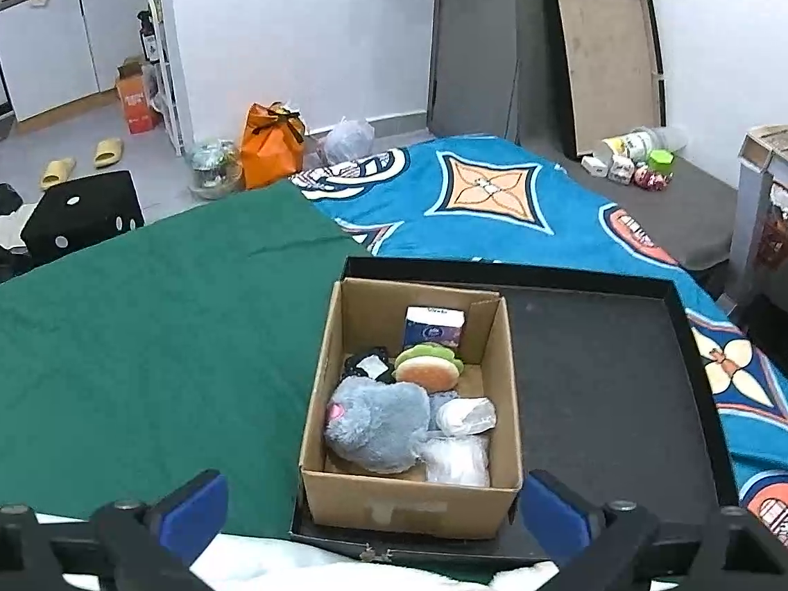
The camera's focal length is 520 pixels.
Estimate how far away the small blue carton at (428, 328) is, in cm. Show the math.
Physical span ≈ 4.9 cm
Edge pixels: (404, 328), (461, 330)
Apparent span = √((461 - 404)² + (330 - 328)²) = 57 px
Distance from the camera = focal length × physical span / apparent span = 520 × 4.9 / 57 = 44.7 cm
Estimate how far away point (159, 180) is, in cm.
158.1
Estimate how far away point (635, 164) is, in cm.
86.4
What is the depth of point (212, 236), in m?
0.663
